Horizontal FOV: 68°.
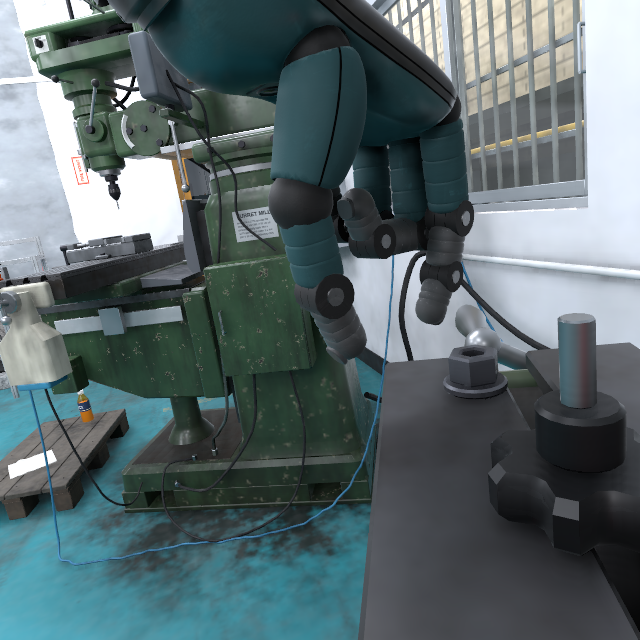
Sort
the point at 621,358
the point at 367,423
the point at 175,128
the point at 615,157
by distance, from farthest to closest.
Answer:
the point at 367,423, the point at 175,128, the point at 615,157, the point at 621,358

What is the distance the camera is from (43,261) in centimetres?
398.4

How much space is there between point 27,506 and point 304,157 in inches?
100.33

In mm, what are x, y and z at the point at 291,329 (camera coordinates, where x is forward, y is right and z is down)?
(1670, -101, 34)

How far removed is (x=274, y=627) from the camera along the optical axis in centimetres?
136.8

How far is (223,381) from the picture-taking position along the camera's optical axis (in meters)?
1.94

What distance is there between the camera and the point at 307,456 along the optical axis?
6.173 ft

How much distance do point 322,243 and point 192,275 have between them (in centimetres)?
187.2

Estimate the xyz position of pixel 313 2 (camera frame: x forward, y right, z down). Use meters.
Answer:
(0.141, -0.002, -0.094)

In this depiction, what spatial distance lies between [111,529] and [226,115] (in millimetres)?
1706

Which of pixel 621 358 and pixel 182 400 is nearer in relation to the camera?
pixel 621 358

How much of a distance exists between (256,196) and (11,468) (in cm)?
184.3

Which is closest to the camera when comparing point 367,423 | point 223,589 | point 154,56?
point 154,56

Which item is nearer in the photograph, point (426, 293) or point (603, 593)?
point (603, 593)

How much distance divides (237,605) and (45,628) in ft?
2.02

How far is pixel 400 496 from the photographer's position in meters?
0.14

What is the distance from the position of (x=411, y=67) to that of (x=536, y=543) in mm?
151

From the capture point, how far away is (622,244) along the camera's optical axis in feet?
4.11

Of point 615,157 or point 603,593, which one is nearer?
point 603,593

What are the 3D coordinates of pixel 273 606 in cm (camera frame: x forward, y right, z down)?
(144.2, -14.2, 87.2)

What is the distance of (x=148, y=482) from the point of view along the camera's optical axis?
1988mm

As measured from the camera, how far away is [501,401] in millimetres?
185

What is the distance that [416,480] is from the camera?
0.14 metres
